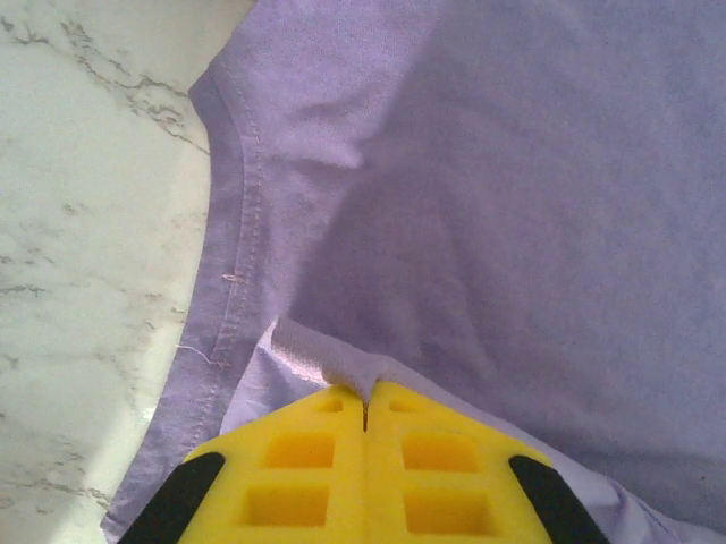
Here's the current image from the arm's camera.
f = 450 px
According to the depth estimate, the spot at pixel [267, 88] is 160 mm from the camera.
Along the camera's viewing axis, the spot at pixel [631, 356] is 203 mm out.
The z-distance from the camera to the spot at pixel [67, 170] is 158 mm.
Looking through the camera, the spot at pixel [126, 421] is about 179 mm away.
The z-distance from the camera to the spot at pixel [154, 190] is 163 mm.
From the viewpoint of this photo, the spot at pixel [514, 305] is 190 mm away.
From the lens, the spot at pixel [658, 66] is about 178 mm away.
